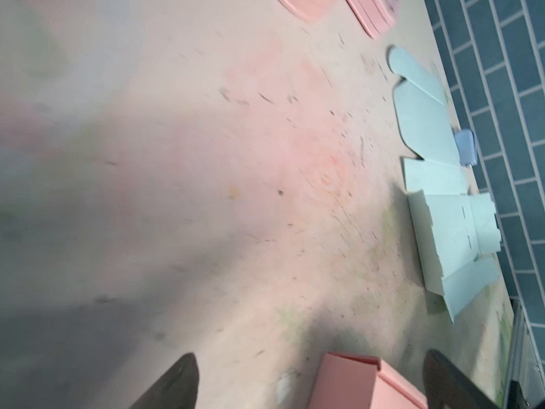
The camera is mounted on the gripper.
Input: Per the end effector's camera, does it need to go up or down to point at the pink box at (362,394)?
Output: down
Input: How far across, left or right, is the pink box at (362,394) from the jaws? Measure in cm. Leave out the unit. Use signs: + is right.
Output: 3.0
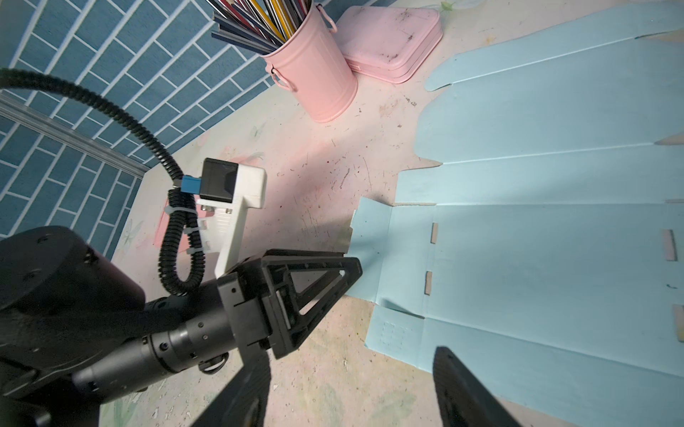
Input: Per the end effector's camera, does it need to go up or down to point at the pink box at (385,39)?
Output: up
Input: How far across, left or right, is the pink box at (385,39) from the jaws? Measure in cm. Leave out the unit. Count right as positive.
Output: 5.6
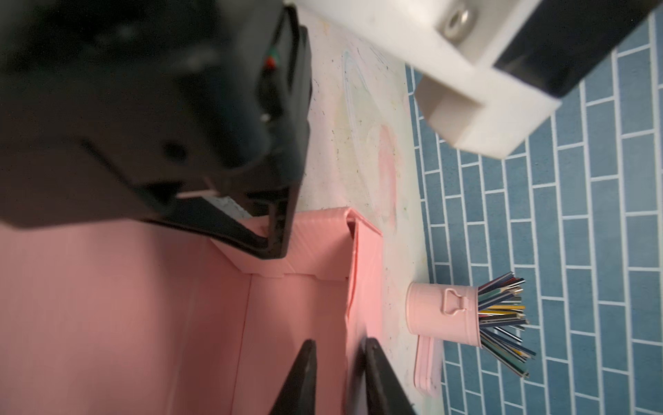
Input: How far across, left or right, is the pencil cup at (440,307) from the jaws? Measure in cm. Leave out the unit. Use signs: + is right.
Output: 18.2
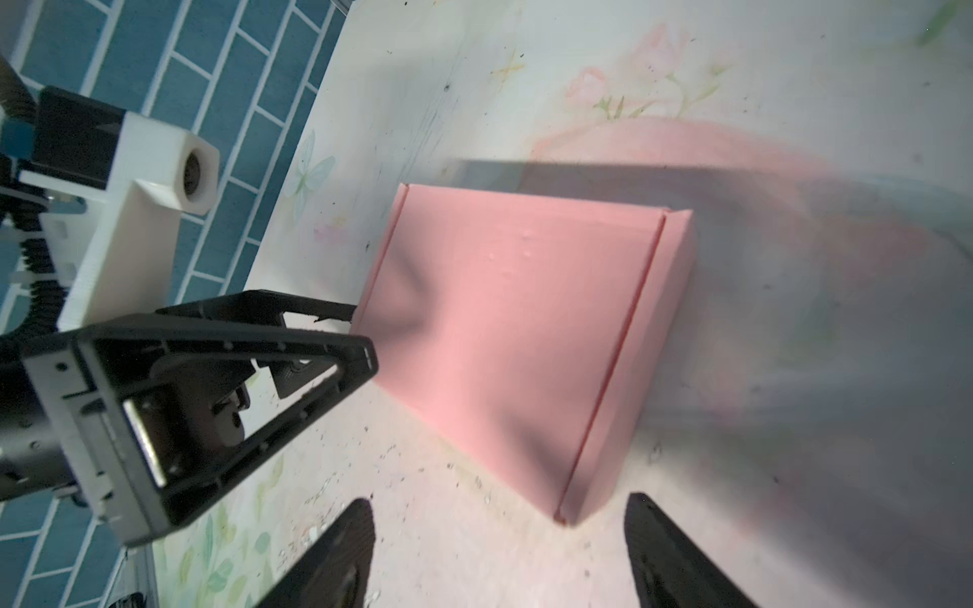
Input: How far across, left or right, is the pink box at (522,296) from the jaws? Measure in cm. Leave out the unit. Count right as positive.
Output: 1.3
